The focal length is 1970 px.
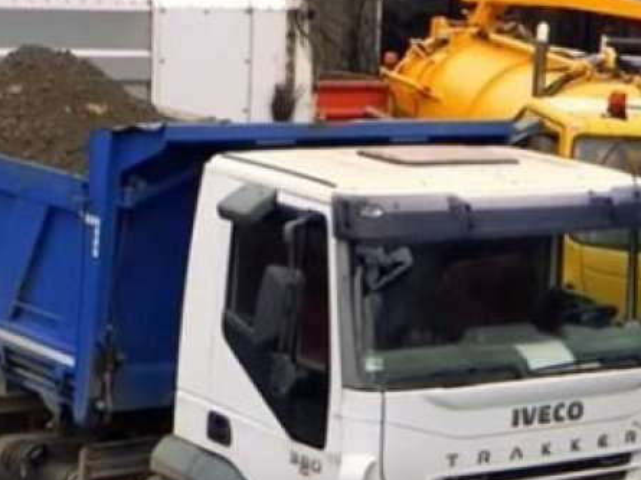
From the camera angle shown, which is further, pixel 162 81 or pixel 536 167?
pixel 162 81

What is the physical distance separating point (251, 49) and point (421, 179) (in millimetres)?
7503

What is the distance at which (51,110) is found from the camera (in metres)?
10.3

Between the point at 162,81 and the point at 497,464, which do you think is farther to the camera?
the point at 162,81

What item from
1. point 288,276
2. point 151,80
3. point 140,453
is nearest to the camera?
point 288,276

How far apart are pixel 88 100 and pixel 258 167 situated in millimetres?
2907

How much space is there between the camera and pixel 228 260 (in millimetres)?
7682

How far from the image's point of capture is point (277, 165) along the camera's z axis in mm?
7752

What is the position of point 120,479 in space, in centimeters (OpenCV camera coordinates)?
(-85, 102, 842)

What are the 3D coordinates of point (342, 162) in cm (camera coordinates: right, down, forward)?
(9, -31, 787)

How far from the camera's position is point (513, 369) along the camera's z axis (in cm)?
737

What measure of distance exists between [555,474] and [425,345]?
75 cm

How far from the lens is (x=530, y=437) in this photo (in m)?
7.38

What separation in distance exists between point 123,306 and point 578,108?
4.21 metres

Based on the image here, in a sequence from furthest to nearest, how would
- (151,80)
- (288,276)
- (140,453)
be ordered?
(151,80) → (140,453) → (288,276)

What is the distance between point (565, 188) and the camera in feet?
25.2

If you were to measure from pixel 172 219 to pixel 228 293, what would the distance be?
73 cm

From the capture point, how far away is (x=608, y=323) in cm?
777

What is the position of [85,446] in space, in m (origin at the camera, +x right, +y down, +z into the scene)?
(-1.02, 0.89, 8.57)

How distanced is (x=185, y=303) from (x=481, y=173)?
1290mm

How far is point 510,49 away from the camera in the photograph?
17.9 metres

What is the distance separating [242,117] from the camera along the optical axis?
1508 cm

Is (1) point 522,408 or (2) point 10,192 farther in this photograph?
(2) point 10,192
